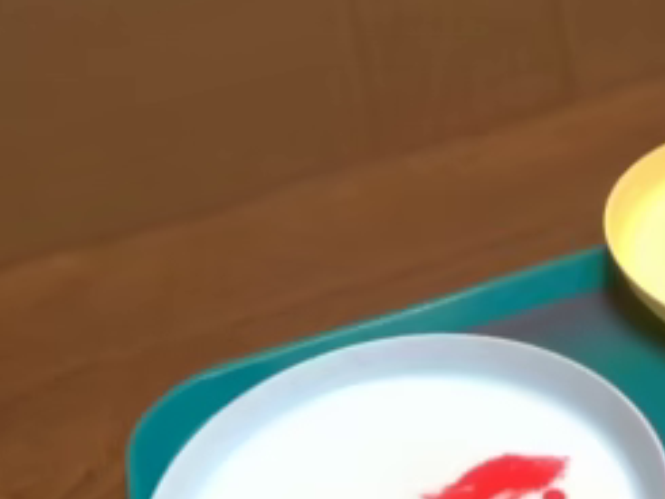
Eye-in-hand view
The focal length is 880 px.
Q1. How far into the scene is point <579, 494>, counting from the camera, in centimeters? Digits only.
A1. 30.9

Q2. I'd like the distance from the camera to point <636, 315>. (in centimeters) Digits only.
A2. 40.1

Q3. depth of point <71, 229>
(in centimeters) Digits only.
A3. 61.6

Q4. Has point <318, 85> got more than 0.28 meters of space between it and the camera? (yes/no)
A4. yes

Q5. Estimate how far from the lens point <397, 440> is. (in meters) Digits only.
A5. 0.356

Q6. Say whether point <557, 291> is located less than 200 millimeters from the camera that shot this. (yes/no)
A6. no

